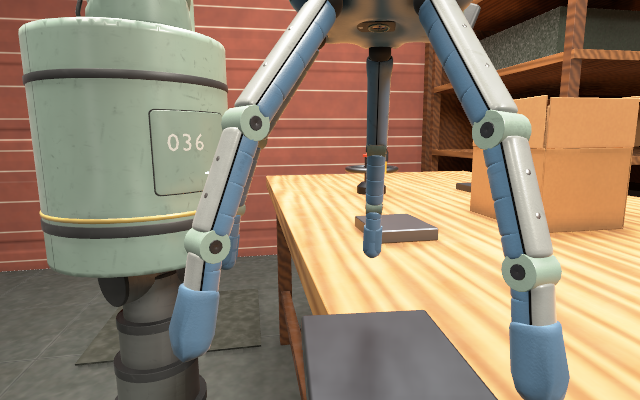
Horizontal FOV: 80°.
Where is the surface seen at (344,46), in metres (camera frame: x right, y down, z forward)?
(0.197, -1.232, 3.072)

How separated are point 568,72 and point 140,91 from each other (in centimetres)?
196.9

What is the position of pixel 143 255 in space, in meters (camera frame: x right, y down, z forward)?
(-0.245, 0.077, 0.532)

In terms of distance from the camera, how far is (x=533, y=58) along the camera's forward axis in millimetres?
2398

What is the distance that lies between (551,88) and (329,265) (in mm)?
3073

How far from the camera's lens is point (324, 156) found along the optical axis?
3.182 m

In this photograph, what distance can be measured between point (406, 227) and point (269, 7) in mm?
2793

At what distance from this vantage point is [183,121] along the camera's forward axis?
538 millimetres

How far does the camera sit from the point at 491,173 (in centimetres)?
13.0

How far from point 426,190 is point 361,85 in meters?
2.107

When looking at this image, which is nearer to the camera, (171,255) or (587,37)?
(171,255)

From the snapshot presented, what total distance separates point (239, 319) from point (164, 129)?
171.2 centimetres

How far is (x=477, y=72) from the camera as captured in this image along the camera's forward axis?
0.137 meters

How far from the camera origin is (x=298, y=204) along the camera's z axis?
39.48 inches

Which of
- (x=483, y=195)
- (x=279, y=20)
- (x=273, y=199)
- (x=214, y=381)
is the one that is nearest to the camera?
(x=483, y=195)

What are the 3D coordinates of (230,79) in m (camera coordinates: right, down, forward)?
(-0.691, -0.931, 2.956)

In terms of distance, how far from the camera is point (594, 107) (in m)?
0.658

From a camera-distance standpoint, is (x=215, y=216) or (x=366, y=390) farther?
(x=366, y=390)

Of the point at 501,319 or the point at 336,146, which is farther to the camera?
the point at 336,146

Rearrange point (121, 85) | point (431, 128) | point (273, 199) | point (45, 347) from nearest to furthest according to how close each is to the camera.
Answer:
point (121, 85)
point (273, 199)
point (45, 347)
point (431, 128)

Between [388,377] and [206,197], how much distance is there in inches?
6.84

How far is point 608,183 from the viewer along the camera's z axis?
690mm

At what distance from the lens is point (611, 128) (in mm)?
670
